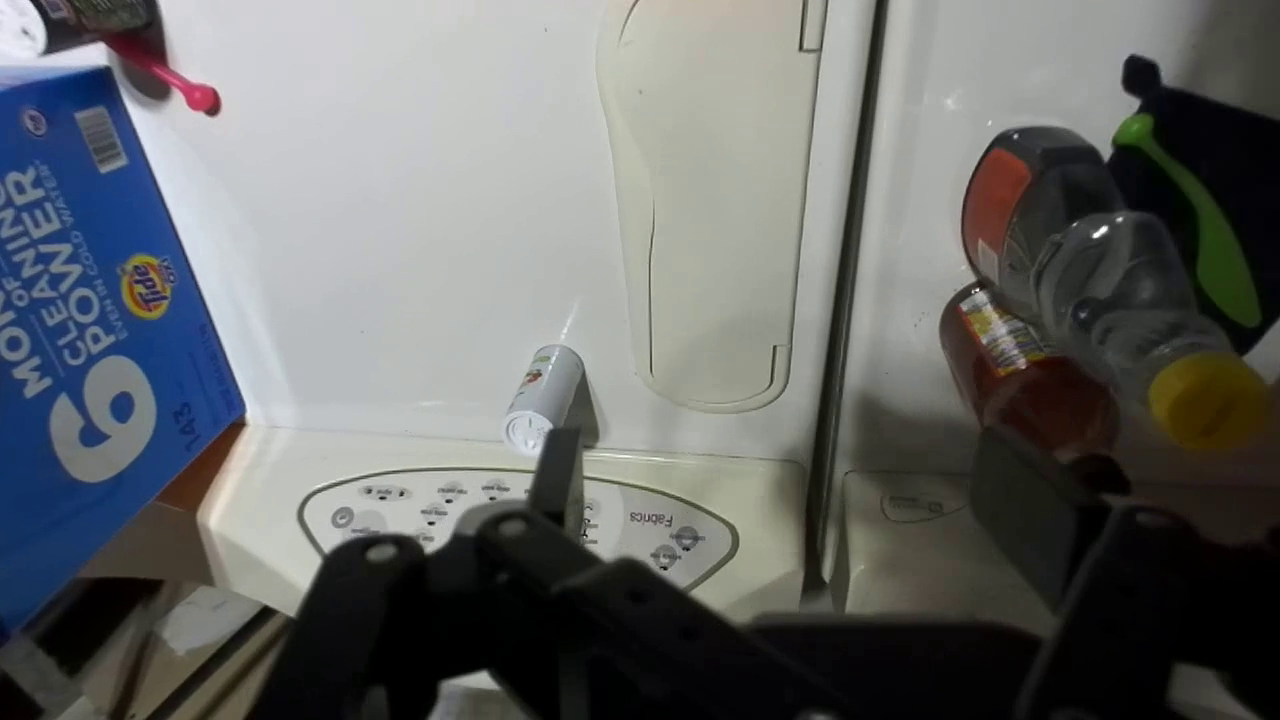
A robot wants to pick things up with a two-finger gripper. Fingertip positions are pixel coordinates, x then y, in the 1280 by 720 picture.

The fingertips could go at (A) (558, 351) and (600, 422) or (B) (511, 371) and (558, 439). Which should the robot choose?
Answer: B

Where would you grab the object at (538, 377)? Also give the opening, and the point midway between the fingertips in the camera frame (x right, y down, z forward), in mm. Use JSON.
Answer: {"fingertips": [[504, 387], [575, 422]], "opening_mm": 57, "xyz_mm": [-76, 29, 528]}

